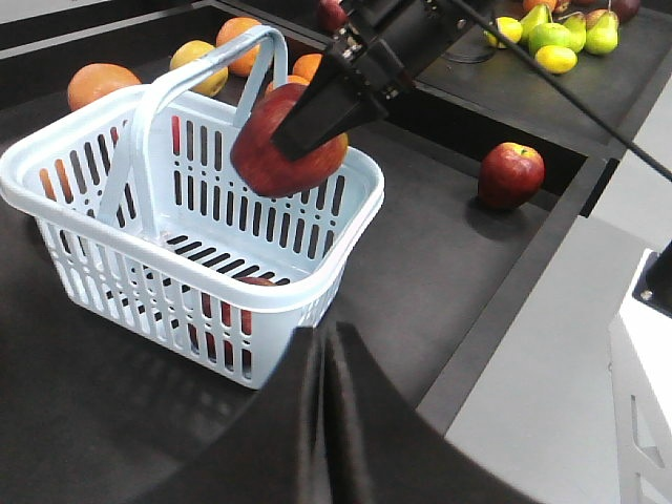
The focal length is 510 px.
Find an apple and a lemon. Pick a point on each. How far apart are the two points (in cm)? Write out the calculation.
Apple: pixel (511, 173), depth ≈ 61.7 cm
Lemon: pixel (559, 60), depth ≈ 101.0 cm
Difference in the image plane ≈ 35.0 cm
Depth difference = 101.0 - 61.7 = 39.3 cm
Total distance = √(difference in the image plane² + depth difference²) = √(35.0² + 39.3²) = 52.6 cm
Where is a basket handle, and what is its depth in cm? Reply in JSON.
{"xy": [131, 152], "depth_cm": 30.1}
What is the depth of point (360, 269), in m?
0.557
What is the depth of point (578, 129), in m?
0.865
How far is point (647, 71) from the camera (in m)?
1.087
